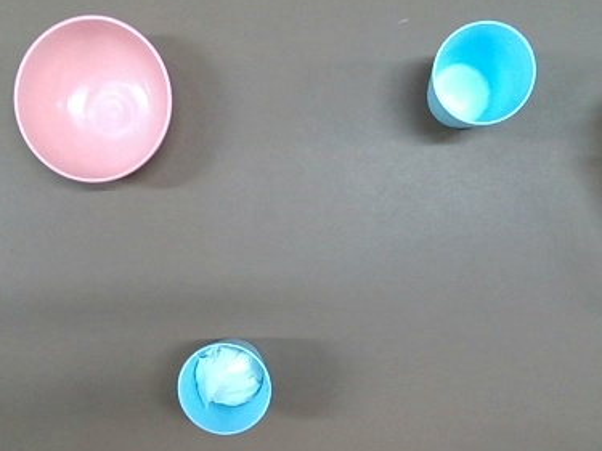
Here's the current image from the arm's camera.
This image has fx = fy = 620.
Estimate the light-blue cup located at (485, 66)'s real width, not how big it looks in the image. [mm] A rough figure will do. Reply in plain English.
Width-wise, the light-blue cup located at (485, 66) comes in at 88 millimetres.
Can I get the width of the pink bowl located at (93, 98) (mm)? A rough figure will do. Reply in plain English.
Measured across, the pink bowl located at (93, 98) comes to 131 millimetres.
